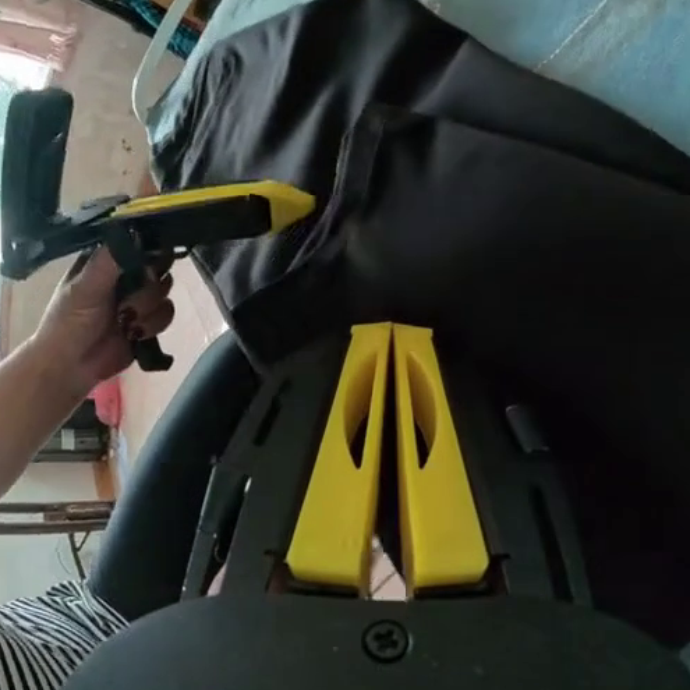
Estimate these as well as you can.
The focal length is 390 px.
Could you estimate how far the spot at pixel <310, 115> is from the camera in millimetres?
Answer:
387 mm
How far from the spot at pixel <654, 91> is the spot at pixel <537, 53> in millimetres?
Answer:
100 mm
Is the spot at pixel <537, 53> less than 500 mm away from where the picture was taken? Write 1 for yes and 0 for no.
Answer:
1
